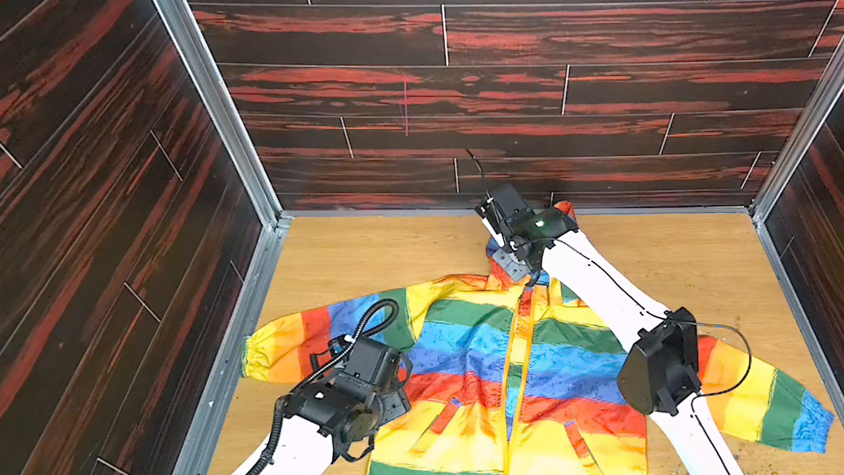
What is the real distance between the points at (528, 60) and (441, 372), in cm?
60.4
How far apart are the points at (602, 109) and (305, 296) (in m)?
0.725
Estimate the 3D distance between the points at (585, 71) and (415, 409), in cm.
69.6
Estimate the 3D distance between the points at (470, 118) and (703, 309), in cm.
62.0
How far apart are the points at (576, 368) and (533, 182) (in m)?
0.438
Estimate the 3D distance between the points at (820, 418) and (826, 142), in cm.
53.3
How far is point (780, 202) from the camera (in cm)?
119.7
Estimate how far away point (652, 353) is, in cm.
60.3
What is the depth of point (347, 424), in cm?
58.0
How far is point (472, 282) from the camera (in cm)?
107.6
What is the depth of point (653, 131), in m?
1.071
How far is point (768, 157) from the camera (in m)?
1.137
